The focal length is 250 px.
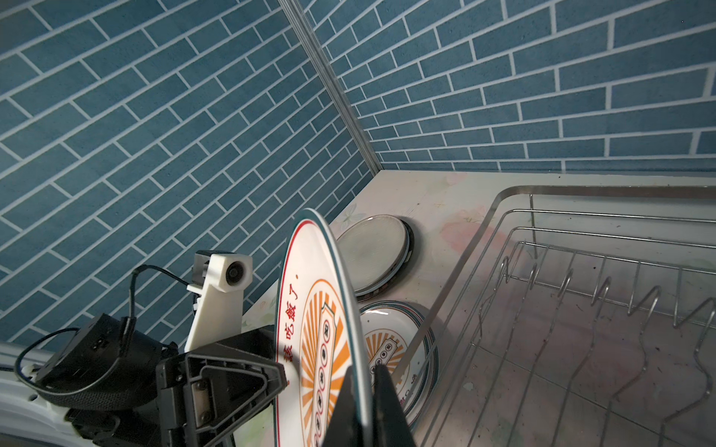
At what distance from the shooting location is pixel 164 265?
61.7 centimetres

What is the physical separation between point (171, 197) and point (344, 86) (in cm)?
55.2

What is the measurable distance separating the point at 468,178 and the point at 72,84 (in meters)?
0.832

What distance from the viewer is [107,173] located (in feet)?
1.740

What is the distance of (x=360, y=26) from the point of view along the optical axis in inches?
23.26

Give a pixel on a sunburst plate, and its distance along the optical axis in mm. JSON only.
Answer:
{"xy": [391, 348], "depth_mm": 390}

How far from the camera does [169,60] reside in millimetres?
559

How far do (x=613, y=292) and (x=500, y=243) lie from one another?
157 mm

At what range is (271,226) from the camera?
757mm

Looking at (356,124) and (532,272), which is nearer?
(532,272)

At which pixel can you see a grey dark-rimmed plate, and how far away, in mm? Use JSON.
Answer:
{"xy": [372, 251], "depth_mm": 553}

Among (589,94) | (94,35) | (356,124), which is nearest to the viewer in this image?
(589,94)

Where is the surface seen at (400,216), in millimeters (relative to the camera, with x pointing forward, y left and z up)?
(644, -93, 42)

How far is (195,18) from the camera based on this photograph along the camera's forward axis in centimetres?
57.2

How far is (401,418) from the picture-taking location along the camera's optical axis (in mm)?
68

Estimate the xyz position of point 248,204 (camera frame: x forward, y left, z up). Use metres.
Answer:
(0.708, 0.325, 0.078)

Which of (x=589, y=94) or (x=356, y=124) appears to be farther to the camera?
(x=356, y=124)

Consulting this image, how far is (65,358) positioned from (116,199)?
513 millimetres

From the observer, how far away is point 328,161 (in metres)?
0.832
